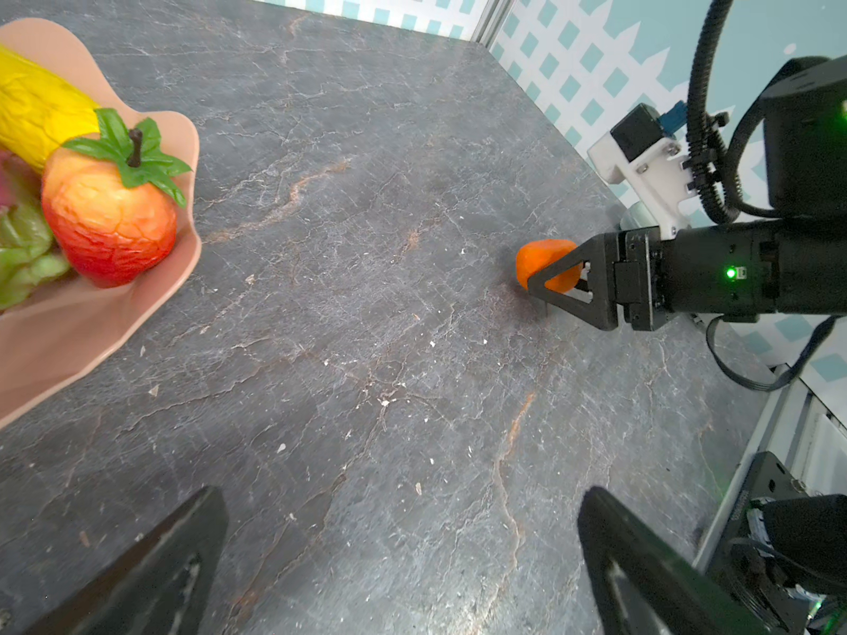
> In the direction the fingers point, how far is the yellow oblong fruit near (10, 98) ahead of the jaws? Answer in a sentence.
The remaining forward travel before the fingers are even with the yellow oblong fruit near (10, 98) is 13.5 cm.
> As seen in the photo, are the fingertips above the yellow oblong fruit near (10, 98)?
No.
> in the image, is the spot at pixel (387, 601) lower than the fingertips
Yes.
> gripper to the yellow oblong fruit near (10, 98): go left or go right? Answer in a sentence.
With the gripper as reference, the yellow oblong fruit near (10, 98) sits to the left.
